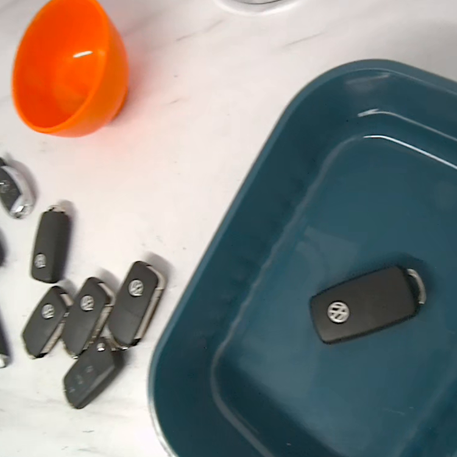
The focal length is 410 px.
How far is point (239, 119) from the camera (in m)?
0.329
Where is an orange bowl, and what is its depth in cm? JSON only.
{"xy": [70, 76], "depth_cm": 38.7}
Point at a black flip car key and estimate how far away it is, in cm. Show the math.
Pixel: (46, 322)
Endpoints: (28, 354), (66, 291)
Span in pixels = √((66 - 28)² + (354 - 291)²) = 74 px
Real span ≈ 6.8 cm
Depth = focal length · real span / span in pixels = 410 · 6.8 / 74 = 37.7 cm
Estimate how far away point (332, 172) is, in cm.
28.8
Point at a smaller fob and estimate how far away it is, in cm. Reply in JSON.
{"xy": [94, 370], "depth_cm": 34.6}
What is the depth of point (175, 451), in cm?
25.1
